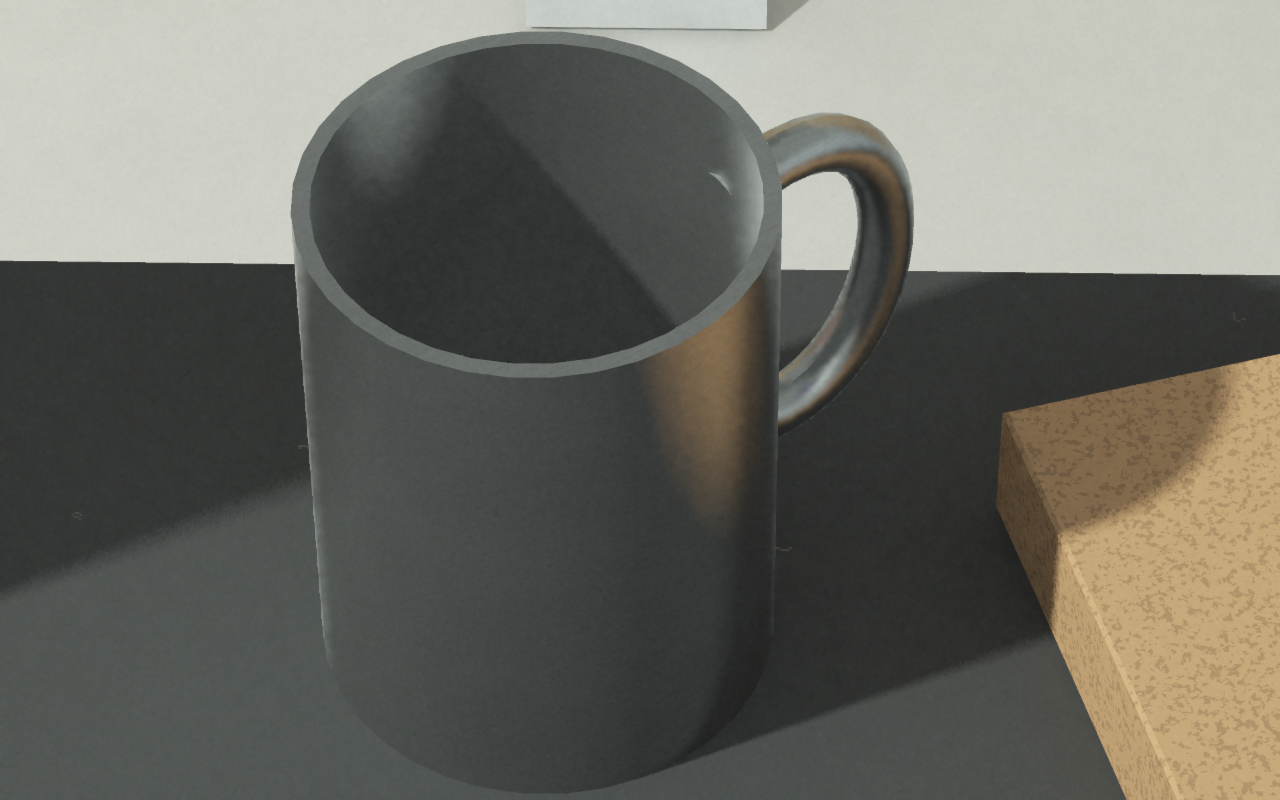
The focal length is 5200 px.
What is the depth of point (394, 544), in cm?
84.6
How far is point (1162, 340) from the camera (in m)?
0.953
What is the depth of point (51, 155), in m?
2.276
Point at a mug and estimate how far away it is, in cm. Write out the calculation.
Pixel: (577, 490)
Endpoints: (422, 764), (658, 53)
Span in pixels = √((658 - 422)² + (764 - 53)²) = 749 px
True span ≈ 12.9 cm
Depth = focal length × true span / span in pixels = 5200 × 12.9 / 749 = 89.6 cm
